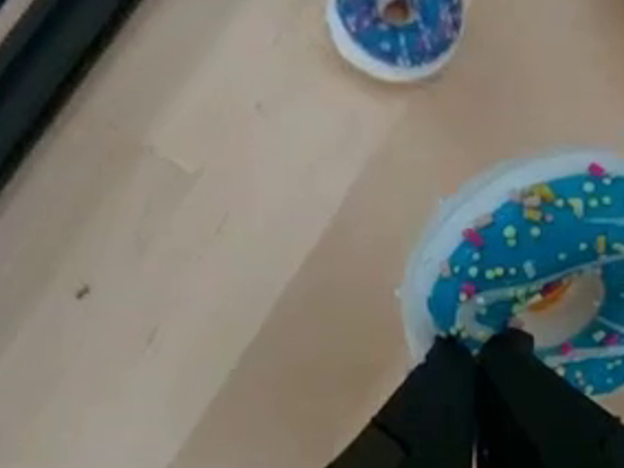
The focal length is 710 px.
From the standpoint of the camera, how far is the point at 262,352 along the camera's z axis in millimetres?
254

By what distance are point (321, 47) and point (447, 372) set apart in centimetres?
19.9

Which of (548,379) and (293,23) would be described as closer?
(548,379)

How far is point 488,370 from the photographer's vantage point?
8.9 cm

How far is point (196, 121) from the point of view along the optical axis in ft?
0.86

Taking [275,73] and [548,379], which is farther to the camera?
[275,73]

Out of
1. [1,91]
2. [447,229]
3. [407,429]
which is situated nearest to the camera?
[407,429]

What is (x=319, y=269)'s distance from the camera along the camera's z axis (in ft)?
0.85

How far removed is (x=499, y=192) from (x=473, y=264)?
0.44 inches

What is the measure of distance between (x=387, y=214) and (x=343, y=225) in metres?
0.02

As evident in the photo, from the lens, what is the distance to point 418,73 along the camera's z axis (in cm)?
25.5

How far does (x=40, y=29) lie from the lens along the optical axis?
25.3cm

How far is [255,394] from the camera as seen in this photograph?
253 mm

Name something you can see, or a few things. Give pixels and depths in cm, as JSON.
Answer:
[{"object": "light-blue-frosted sprinkled donut", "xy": [567, 271], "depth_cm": 10.3}]

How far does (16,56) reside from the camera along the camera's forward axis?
25.2 cm

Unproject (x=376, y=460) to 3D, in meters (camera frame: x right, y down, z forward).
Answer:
(0.006, 0.021, 0.066)

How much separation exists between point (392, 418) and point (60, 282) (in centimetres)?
20.3

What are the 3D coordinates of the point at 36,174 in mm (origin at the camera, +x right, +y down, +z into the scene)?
(-93, -20, 259)
